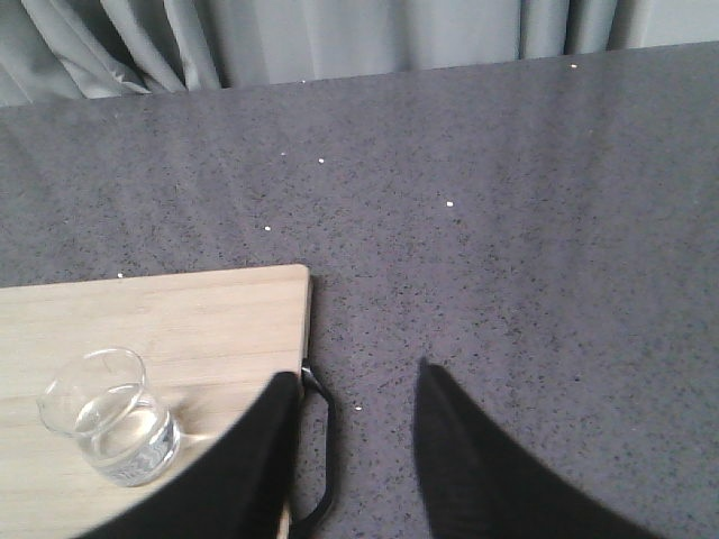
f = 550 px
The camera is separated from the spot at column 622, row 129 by 0.51 m.
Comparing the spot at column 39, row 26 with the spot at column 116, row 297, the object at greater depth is the spot at column 39, row 26.
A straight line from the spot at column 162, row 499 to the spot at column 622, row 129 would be 0.53 m long.
